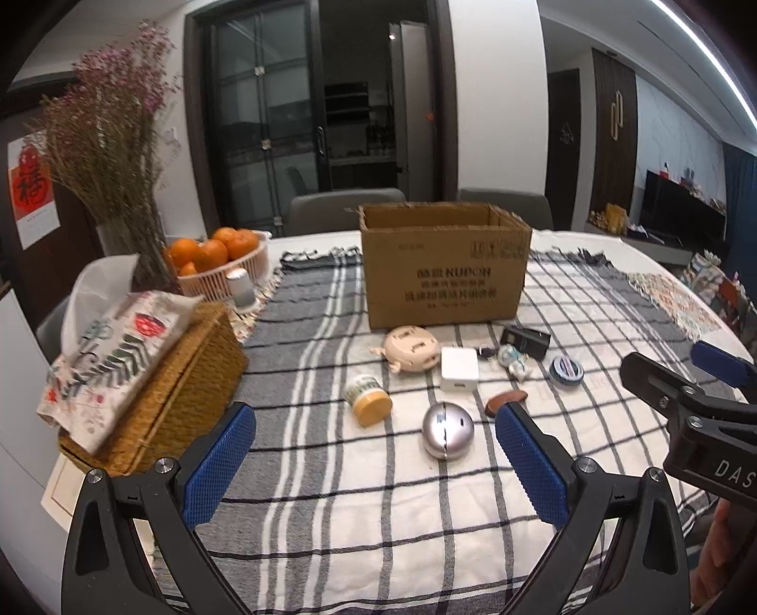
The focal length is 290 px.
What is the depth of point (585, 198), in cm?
223.5
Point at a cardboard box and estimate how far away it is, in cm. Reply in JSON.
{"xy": [440, 263], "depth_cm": 36.0}
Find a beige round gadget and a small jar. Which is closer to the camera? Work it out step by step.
Beige round gadget: at (411, 349), depth ≈ 33.8 cm
Small jar: at (369, 400), depth ≈ 27.5 cm
Comparison: 27.5 < 33.8
Closer to the camera: small jar
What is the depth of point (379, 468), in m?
0.252
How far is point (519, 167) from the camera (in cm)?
140.5
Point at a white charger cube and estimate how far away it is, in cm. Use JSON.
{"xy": [458, 362], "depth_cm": 33.3}
